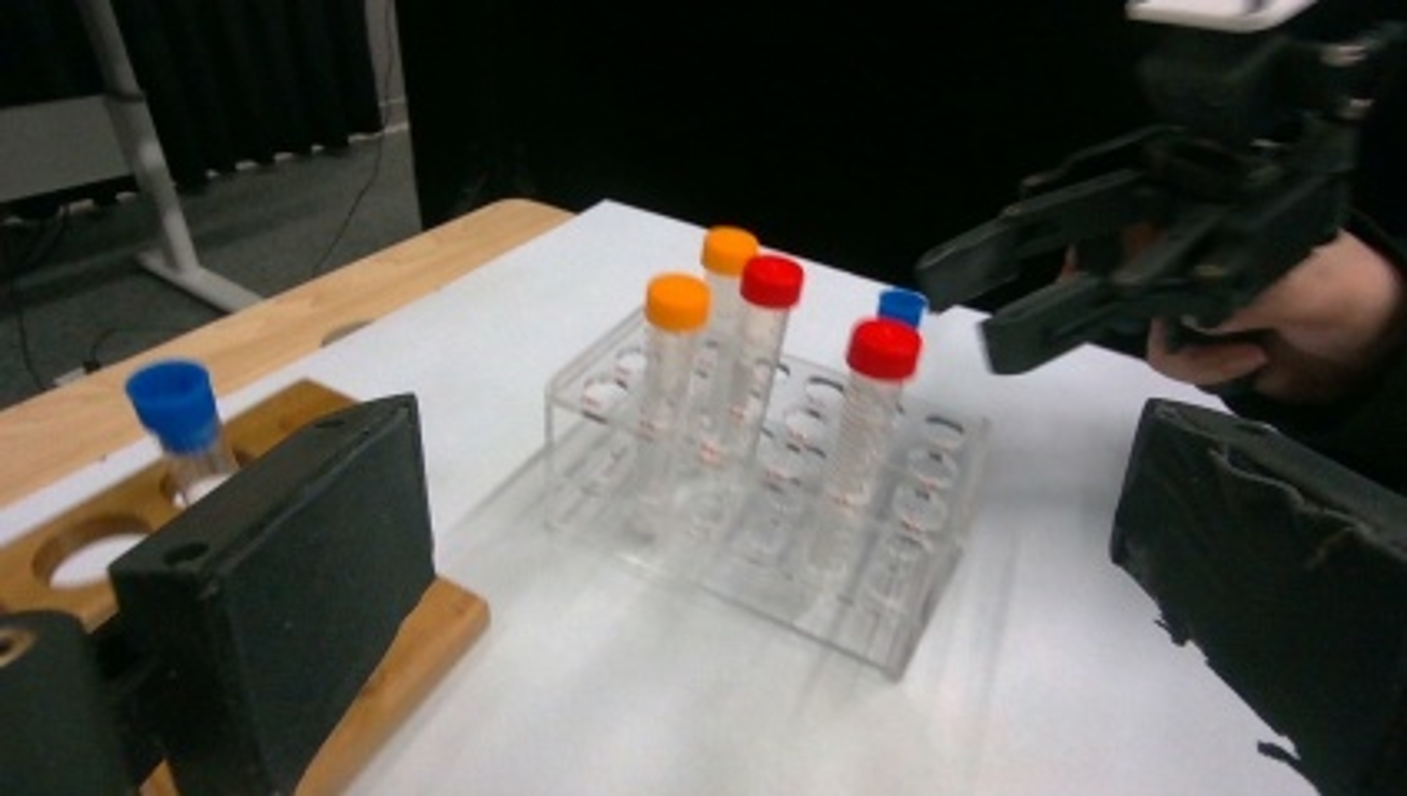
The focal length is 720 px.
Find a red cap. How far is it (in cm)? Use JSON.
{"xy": [887, 339], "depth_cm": 20.9}
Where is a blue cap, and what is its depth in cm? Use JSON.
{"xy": [167, 389], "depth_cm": 16.5}
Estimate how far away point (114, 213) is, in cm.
175.4
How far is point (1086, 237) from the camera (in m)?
0.288
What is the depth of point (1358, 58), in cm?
21.8
